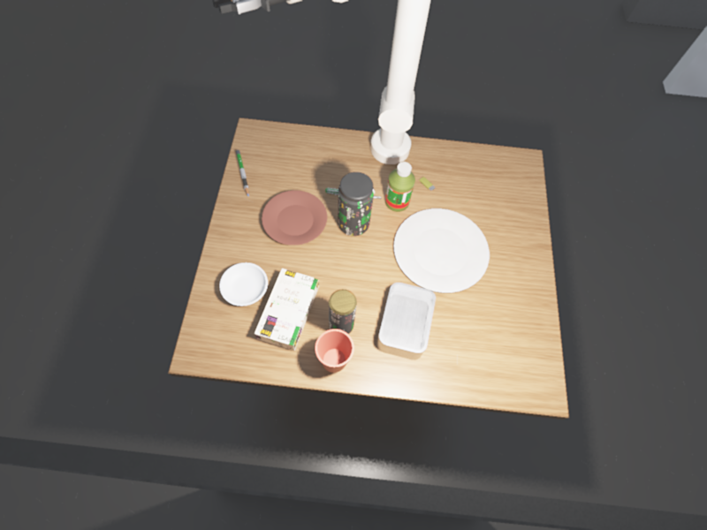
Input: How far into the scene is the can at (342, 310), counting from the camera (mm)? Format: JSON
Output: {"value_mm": 888}
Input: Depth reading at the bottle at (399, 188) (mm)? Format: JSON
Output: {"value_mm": 1069}
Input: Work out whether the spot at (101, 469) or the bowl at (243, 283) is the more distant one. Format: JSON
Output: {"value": "bowl at (243, 283)"}
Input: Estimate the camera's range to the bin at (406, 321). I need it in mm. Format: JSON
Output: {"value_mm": 1023}
